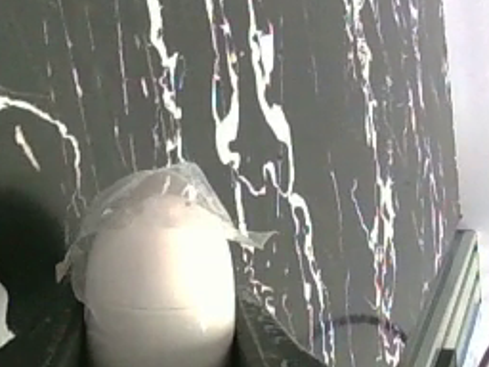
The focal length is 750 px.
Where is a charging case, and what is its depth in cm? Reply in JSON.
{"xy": [159, 291], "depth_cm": 11.0}
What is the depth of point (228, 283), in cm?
11.9
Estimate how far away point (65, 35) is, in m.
0.17
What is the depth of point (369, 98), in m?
0.40
